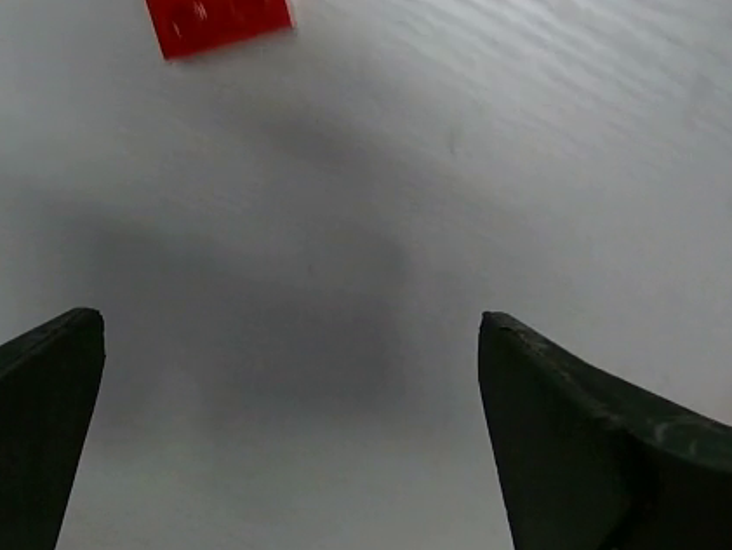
Kindly provide the distance between the surface at (242, 312) and the surface at (259, 538). Give it in inches. Leave out the unit. -> 3.3
Which has the larger distance to the camera, the surface at (259, 538) or the surface at (200, 63)? -> surface at (259, 538)
Please tell me the depth of the surface at (242, 312) as seen from the camera. Give it in inches. Leave out the unit. -> 7.9
Tell me how far it is between the surface at (445, 387) and the surface at (192, 148). Give it in inches. Leave out the unit. -> 4.1
Now find how far the surface at (138, 235) is from the surface at (385, 397). Give it in inches. Leave out the unit. -> 3.5
